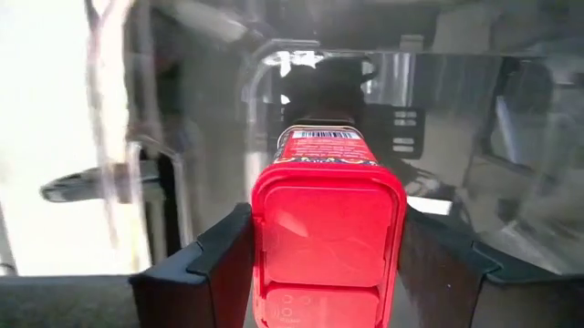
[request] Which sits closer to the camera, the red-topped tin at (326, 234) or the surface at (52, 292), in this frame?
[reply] The nearer one is the surface at (52, 292).
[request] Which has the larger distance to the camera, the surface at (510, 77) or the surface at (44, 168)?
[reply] The surface at (44, 168) lies farther out.
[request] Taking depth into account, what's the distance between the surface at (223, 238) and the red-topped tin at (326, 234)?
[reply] Around 0.029 m.
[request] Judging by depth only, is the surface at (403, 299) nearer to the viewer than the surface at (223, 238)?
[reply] No
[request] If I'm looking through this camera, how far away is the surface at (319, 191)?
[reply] Roughly 0.082 m from the viewpoint.
